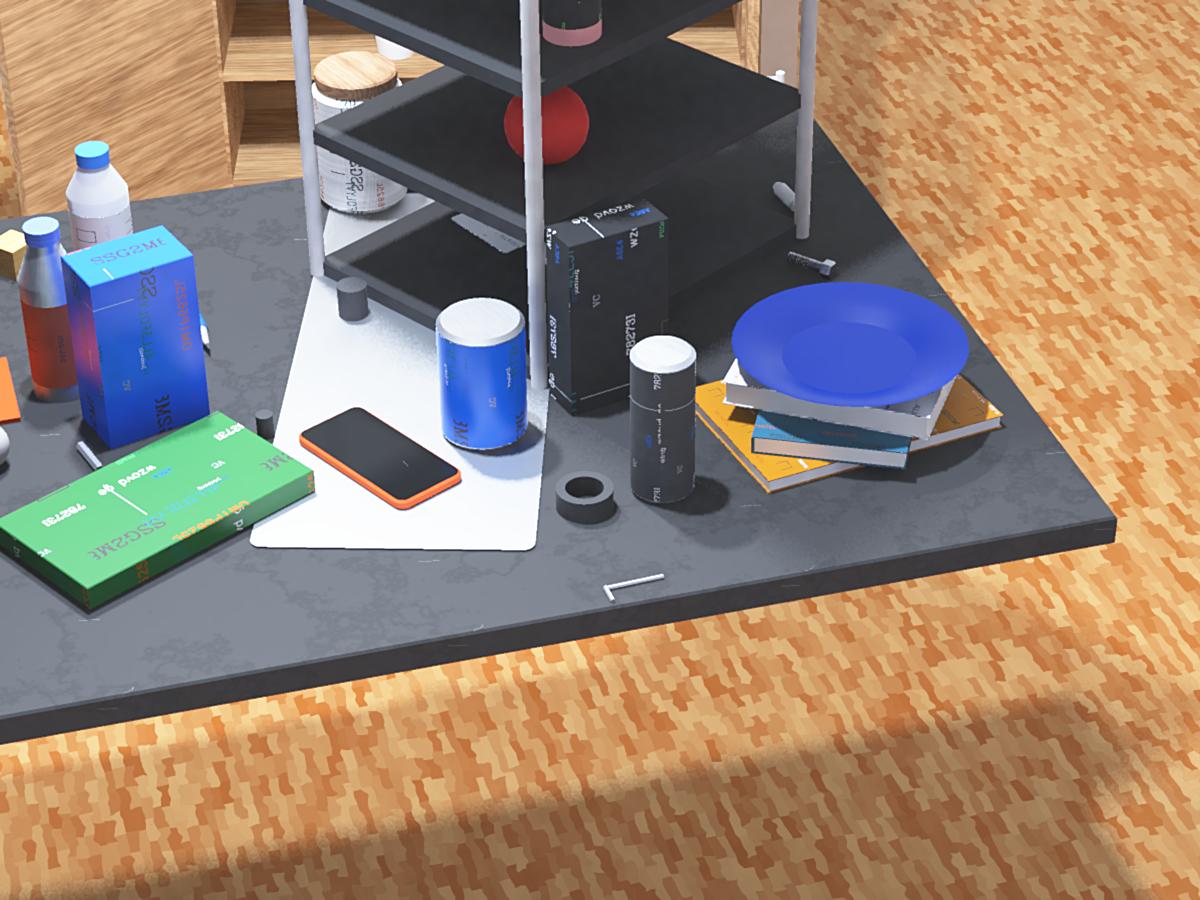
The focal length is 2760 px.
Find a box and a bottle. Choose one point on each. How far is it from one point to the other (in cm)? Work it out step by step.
Box: at (136, 336), depth ~ 229.1 cm
Bottle: at (47, 313), depth ~ 234.2 cm
Gap in the image plane ~ 8.7 cm
Depth gap = 234.2 - 229.1 = 5.1 cm
Straight-line distance = sqrt(gap in the image plane**2 + depth gap**2) = sqrt(8.7**2 + 5.1**2) = 10.1 cm
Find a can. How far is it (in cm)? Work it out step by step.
Position in the image: (662, 419)
Edges: (663, 336), (663, 503)
Apparent size = 503 - 336 = 167 px
True size ~ 14.0 cm
Distance from the camera = focal length * true size / apparent size = 2760 * 14.0 / 167 = 231.4 cm
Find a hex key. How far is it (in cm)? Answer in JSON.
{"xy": [629, 583], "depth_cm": 216.5}
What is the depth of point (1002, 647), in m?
3.441
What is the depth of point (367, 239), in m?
2.593
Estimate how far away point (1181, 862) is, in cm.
311.4
